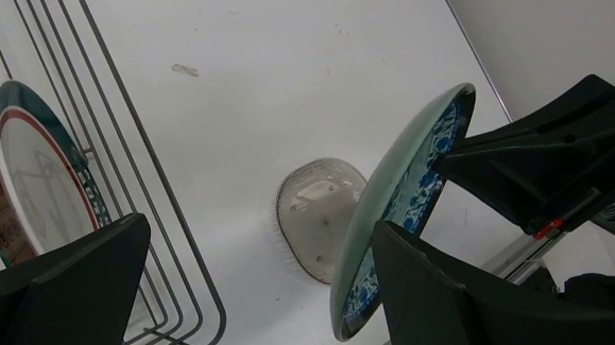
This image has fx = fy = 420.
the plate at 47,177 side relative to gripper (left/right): left
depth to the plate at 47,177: 11.5 inches
